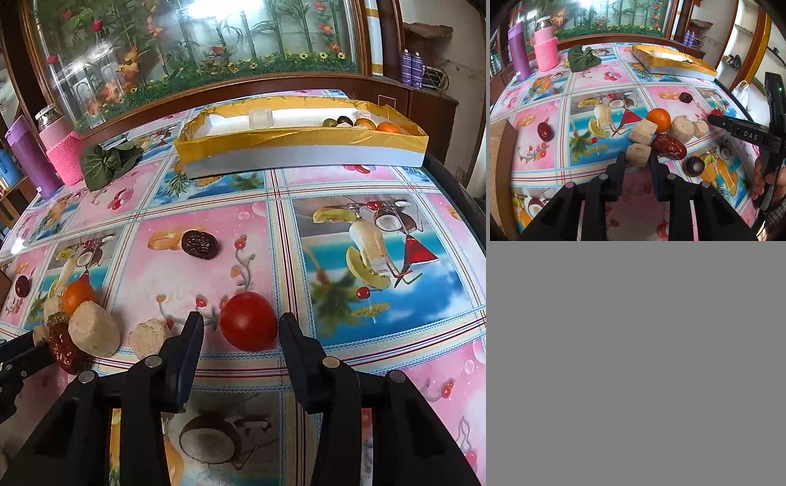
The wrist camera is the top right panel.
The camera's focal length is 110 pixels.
1. what's the real distance the dark round fruit at pixel (695, 166) to the green leaf at pixel (582, 58)
Measure in centimetres. Leave out the unit.
33.4
2. What is the depth value of the large red date at pixel (669, 147)? Measure in centimetres. Leave out the unit.
12.1
3. Check if the pale cut chunk at pixel (638, 154) is closer to camera than the green leaf at pixel (582, 58). Return a boolean.
True
4. Would you say the spot at (604, 37) or the dark round fruit at pixel (695, 166) is farther from the camera?
spot at (604, 37)
5. closest to cam between the spot at (672, 148) and the spot at (694, 143)?
spot at (672, 148)
6. How far back from the lens is the spot at (590, 104)? Measure in centimetres. Leave out the unit.
17.4
